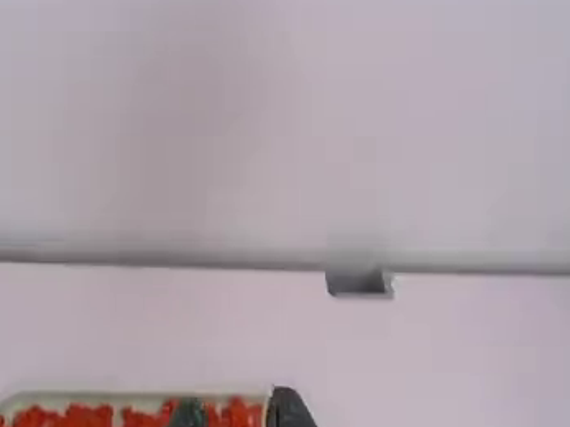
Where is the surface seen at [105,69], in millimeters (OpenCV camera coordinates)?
(-134, -108, 468)

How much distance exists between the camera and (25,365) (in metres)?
0.533

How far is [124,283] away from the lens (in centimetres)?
60.3

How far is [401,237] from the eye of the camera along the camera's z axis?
661 mm

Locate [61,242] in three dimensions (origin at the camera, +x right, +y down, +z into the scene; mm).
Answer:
(-218, 28, 611)

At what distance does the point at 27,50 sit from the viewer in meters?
0.447

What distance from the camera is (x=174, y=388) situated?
0.547 meters

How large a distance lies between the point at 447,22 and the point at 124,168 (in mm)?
286

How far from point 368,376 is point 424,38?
0.300 metres

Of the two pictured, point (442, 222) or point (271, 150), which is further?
point (442, 222)

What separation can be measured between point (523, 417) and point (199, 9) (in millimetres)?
452

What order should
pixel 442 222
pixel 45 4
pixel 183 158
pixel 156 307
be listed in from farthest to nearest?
1. pixel 442 222
2. pixel 156 307
3. pixel 183 158
4. pixel 45 4

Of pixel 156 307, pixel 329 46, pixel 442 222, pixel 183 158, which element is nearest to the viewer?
pixel 329 46

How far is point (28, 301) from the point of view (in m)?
0.572

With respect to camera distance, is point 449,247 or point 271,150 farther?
point 449,247

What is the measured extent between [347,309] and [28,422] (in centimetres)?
30.5

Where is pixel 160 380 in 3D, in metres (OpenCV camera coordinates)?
(-0.108, 0.143, 0.549)

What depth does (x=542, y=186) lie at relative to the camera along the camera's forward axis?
62.4 centimetres

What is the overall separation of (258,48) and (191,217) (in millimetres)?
197

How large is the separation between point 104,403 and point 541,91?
1.436 feet

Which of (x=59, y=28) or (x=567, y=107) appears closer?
(x=59, y=28)

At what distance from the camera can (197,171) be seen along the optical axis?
559 mm

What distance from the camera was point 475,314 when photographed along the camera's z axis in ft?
2.159
